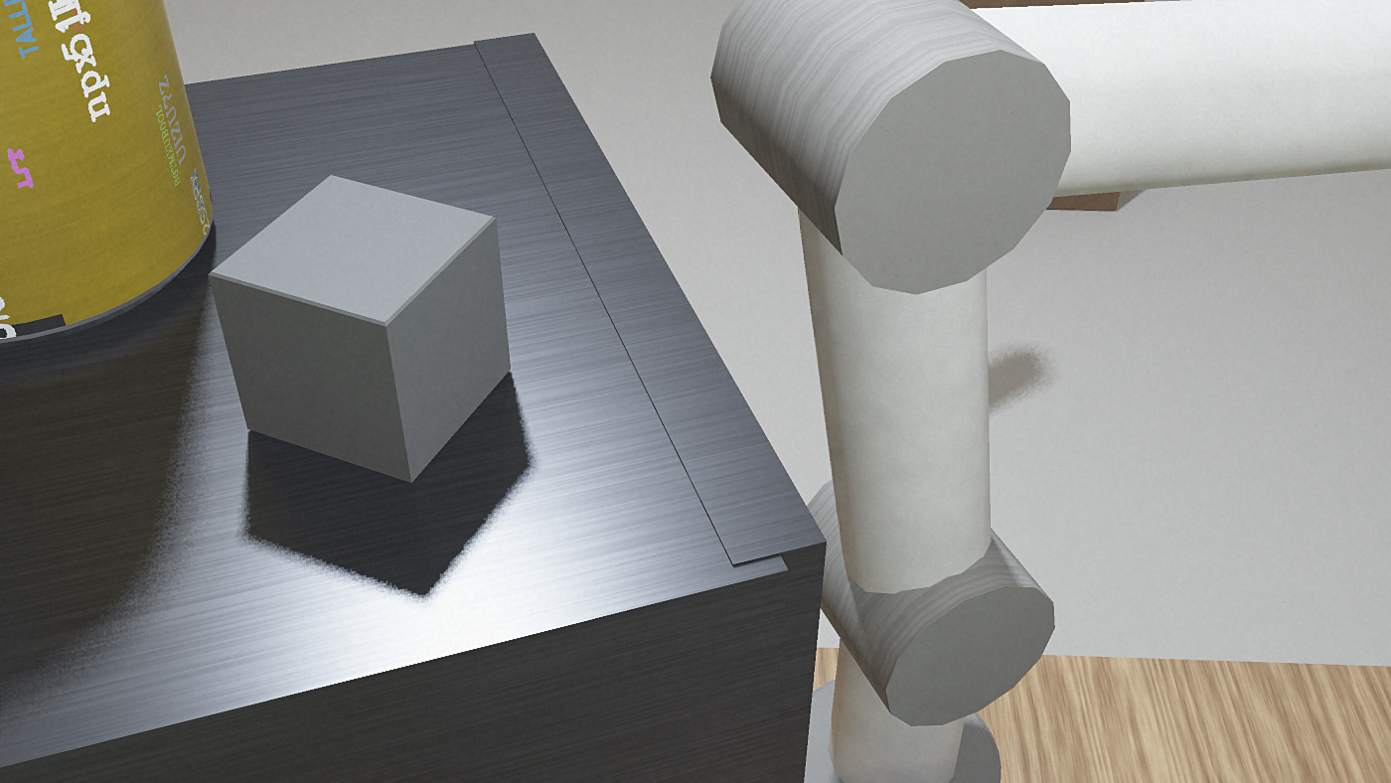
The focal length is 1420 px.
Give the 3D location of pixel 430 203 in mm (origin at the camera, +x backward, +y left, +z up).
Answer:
(-246, 46, 33)

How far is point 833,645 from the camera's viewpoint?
1.68 metres

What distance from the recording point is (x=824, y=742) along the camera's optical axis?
739 mm

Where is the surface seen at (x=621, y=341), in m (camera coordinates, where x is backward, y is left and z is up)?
(-0.272, 0.014, 0.010)

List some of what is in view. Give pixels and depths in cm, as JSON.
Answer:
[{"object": "cube", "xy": [366, 324], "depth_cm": 22.1}]

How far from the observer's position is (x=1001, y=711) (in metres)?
0.80

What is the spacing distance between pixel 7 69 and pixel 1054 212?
91.04 inches

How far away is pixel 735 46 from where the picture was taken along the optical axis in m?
0.48

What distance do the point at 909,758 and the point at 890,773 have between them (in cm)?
1.5

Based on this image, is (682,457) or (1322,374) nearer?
(682,457)

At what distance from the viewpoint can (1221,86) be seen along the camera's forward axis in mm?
480

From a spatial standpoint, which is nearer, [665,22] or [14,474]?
[14,474]

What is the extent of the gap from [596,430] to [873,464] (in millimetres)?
318

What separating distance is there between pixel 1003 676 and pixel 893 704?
58 mm

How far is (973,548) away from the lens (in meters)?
0.60

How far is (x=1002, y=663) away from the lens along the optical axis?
2.082 ft

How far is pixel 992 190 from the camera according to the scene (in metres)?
0.46

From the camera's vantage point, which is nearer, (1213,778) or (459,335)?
(459,335)
